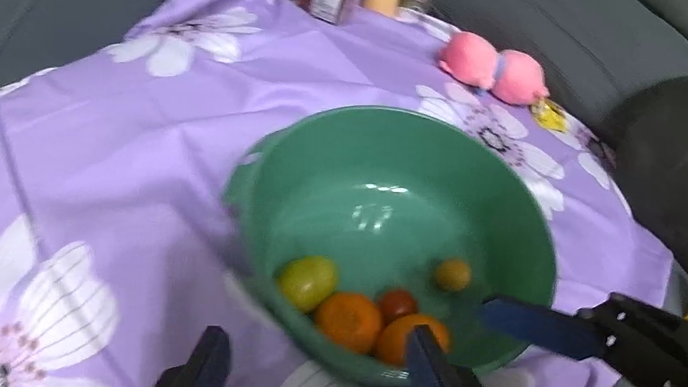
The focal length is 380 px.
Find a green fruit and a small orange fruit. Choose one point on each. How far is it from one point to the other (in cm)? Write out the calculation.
Green fruit: pixel (309, 280), depth ≈ 23.7 cm
Small orange fruit: pixel (349, 319), depth ≈ 22.1 cm
Offset in the image plane ≈ 3.2 cm
Depth offset = 23.7 − 22.1 = 1.6 cm
Distance = √(offset in the image plane² + depth offset²) = √(3.2² + 1.6²) = 3.6 cm
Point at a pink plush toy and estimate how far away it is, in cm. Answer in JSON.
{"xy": [515, 78], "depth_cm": 49.4}
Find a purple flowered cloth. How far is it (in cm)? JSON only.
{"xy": [44, 252], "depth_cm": 21.1}
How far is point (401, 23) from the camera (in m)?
0.609
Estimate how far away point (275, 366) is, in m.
0.202
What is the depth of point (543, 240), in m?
0.231
